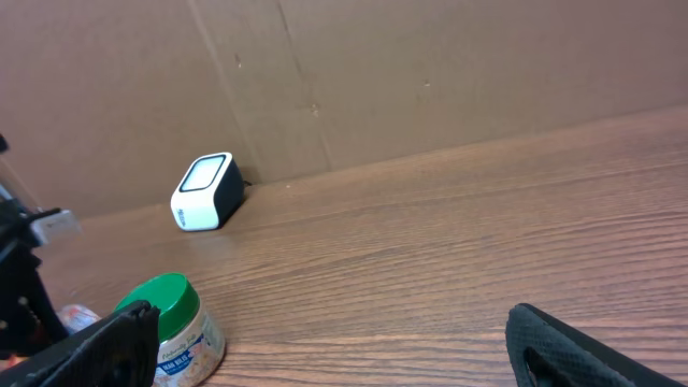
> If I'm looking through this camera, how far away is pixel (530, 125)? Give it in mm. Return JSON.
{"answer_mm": 559}
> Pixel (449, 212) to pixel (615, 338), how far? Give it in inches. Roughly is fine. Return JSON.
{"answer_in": 8}
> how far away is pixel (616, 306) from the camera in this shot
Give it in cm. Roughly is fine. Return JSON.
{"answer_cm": 26}
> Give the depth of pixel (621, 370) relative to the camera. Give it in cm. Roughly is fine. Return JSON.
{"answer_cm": 6}
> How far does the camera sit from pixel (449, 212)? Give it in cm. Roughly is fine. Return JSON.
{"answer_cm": 43}
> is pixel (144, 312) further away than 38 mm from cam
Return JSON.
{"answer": true}
